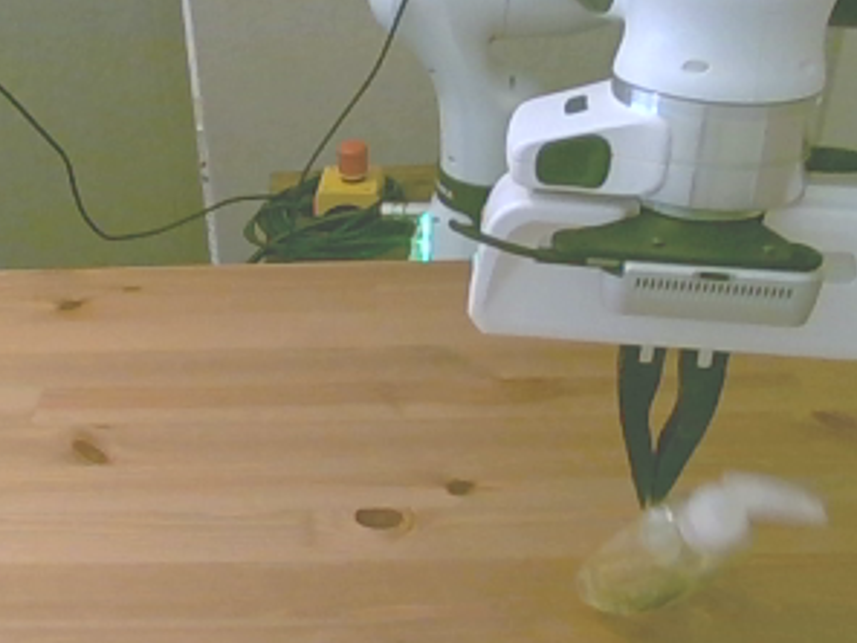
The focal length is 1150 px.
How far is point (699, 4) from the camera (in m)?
0.441
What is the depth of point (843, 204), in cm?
49.1
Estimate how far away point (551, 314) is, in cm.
53.4
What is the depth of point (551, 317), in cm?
53.5
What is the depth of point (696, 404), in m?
0.552
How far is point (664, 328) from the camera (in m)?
0.529
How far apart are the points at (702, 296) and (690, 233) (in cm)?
3.9
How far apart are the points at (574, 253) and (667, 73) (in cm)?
9.4
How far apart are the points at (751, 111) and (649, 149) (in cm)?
4.1
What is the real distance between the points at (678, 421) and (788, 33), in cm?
19.5
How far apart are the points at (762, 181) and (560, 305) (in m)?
0.106
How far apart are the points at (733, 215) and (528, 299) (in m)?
0.097
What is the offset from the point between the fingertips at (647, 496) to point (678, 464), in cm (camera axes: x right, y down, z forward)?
0.9, -1.9, -2.4
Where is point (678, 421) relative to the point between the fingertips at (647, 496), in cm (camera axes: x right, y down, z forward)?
0.5, -4.1, -3.6
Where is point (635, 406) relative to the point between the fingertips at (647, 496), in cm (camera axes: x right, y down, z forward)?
-1.6, -4.8, -3.6
